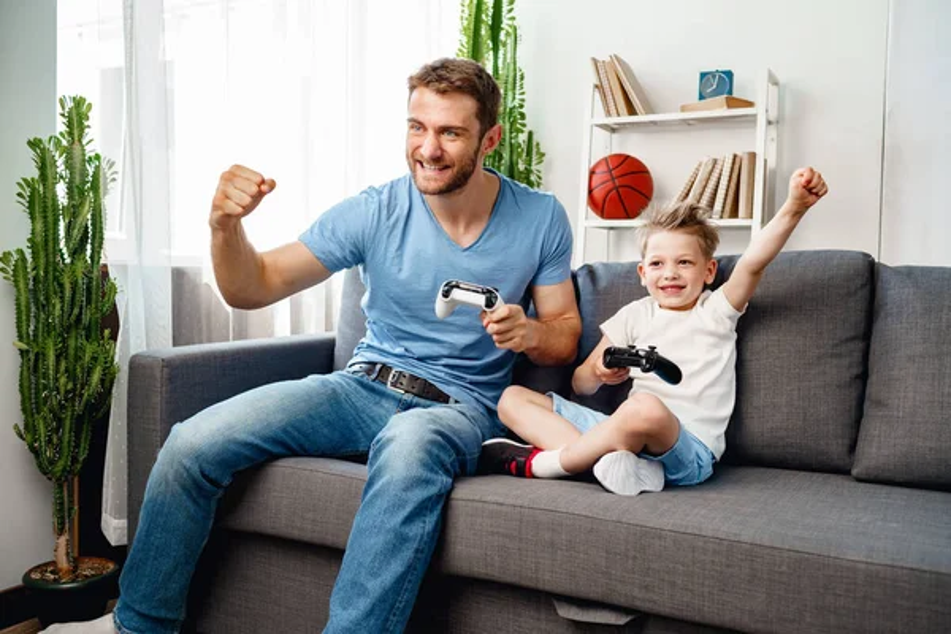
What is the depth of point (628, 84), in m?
3.582
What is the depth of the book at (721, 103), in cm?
340.8
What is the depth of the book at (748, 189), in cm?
330.7
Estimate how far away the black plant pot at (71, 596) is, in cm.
179.0
